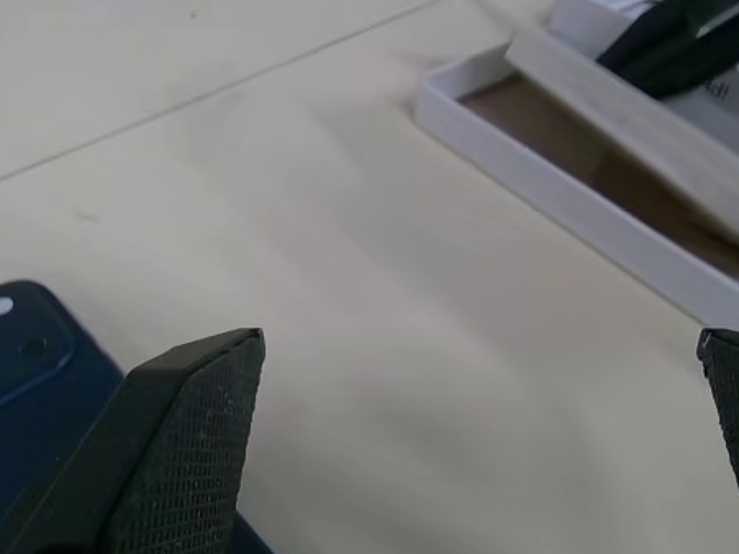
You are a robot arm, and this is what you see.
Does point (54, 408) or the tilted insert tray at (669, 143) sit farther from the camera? the tilted insert tray at (669, 143)
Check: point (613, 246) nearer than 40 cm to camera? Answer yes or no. yes
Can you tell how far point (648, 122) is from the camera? 23.7 cm
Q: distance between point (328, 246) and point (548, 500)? 11.4 cm
